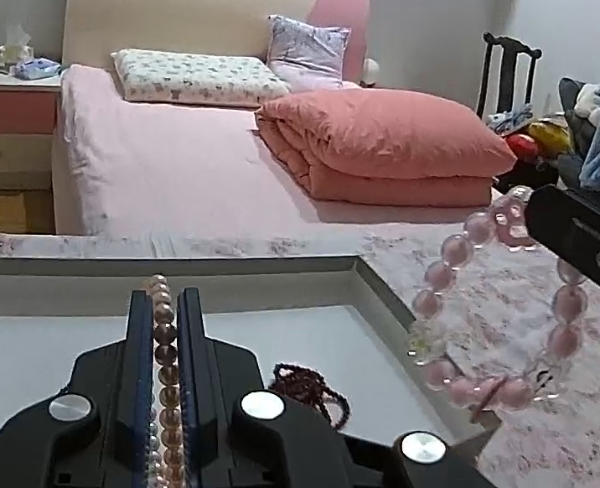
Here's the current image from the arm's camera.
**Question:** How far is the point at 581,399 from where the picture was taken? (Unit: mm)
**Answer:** 400mm

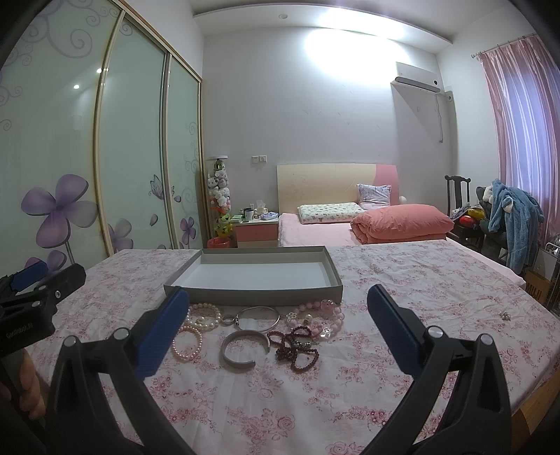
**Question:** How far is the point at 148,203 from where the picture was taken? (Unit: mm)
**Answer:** 1391mm

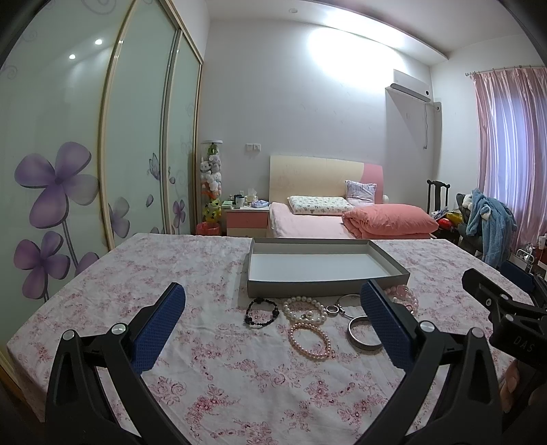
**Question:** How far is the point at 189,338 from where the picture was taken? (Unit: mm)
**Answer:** 241mm

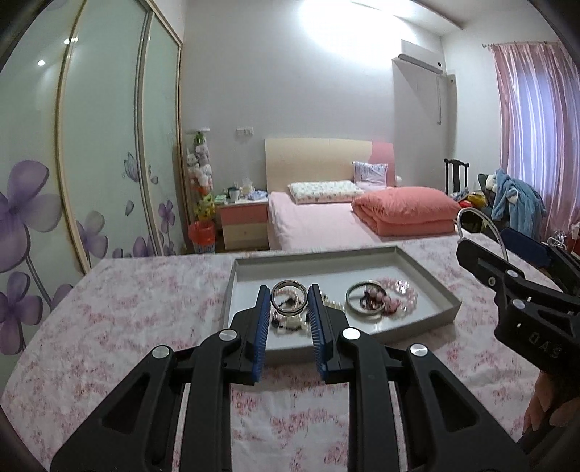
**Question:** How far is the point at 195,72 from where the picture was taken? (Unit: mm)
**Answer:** 1741mm

